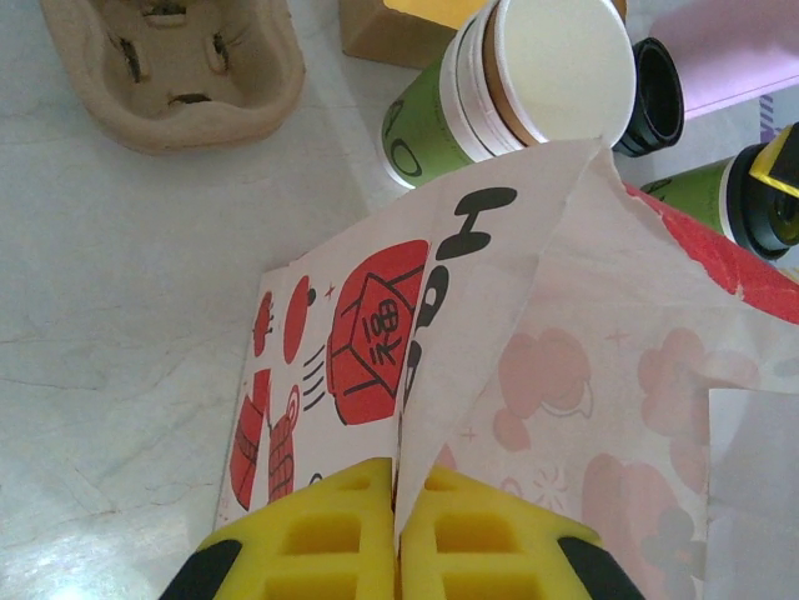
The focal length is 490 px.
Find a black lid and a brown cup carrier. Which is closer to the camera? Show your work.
Black lid: pixel (658, 113), depth ≈ 42.6 cm
Brown cup carrier: pixel (176, 75), depth ≈ 25.9 cm
Compare the depths: 25.9 < 42.6
Answer: brown cup carrier
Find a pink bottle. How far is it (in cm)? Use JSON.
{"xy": [733, 49], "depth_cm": 40.9}
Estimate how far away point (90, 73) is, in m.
0.207
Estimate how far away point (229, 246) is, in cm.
29.1
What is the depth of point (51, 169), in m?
0.249
